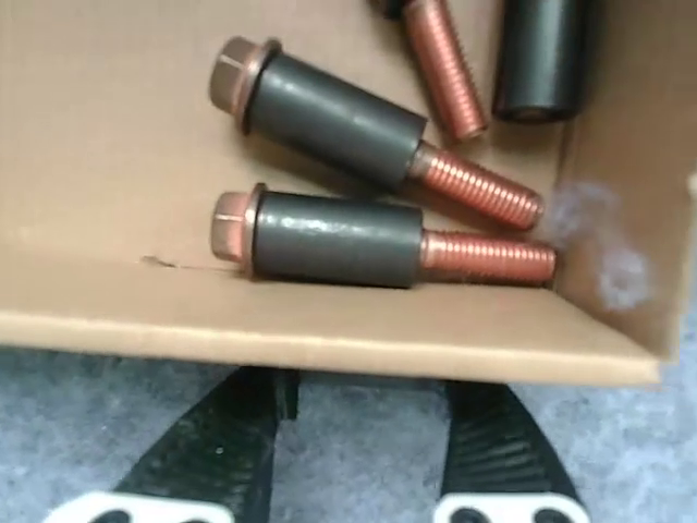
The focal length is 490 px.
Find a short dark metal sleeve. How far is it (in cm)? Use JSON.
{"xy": [334, 240], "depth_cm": 10.1}
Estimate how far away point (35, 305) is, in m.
0.08
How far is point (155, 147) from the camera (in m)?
0.12
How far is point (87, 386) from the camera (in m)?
0.13
